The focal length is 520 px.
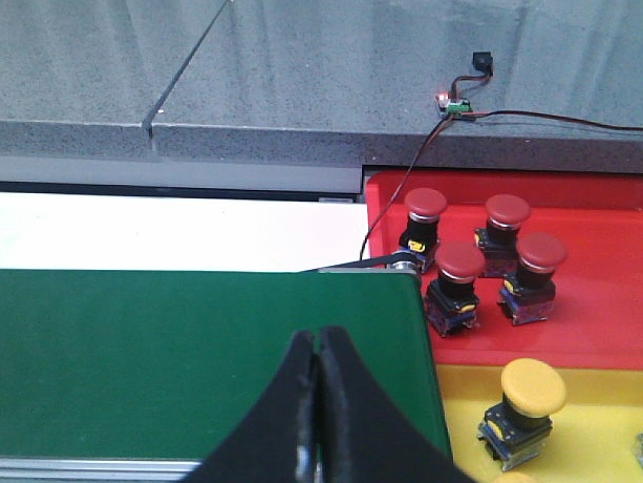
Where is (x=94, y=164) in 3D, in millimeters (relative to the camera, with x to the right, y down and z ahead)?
(-247, -84, 561)

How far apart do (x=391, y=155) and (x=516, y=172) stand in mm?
139

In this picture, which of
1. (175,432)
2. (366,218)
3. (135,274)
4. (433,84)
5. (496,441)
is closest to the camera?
(175,432)

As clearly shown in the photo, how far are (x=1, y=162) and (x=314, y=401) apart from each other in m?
0.597

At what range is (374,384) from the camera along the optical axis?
0.090 meters

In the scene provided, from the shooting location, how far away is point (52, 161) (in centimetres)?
55.3

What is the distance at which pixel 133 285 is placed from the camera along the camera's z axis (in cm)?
38.6

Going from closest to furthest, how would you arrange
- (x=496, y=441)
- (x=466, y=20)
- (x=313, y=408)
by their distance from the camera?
(x=313, y=408) < (x=496, y=441) < (x=466, y=20)

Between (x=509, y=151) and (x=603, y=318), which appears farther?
(x=509, y=151)

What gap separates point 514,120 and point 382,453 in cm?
52.9

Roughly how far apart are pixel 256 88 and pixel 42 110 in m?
0.228

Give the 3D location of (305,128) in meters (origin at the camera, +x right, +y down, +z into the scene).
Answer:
(-0.016, -0.115, 0.522)

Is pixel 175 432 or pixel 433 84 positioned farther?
pixel 433 84

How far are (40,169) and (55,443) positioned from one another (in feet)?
1.217

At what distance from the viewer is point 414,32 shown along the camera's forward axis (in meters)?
0.750

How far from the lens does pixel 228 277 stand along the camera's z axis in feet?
1.289

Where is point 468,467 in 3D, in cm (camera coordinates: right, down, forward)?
(9.9, 15.3, 35.8)

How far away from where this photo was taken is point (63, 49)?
2.213 ft

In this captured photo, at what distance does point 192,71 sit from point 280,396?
607 millimetres

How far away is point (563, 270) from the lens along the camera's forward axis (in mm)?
503

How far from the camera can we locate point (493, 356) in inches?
15.33

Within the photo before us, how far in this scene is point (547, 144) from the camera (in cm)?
51.7

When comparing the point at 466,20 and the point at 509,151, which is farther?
the point at 466,20
